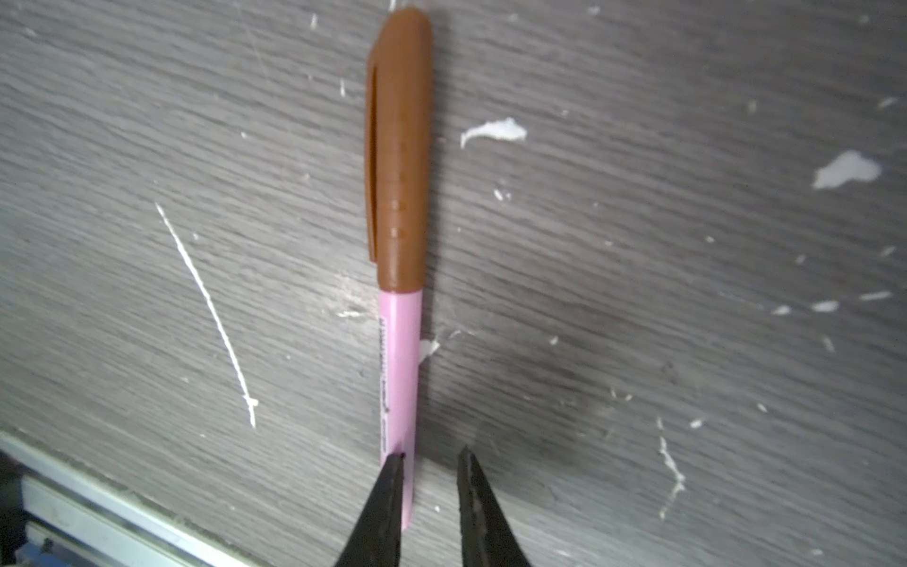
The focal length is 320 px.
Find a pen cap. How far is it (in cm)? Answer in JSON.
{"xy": [398, 87], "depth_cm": 7.0}
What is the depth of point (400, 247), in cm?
7.8
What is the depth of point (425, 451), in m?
0.10
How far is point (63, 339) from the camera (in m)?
0.13
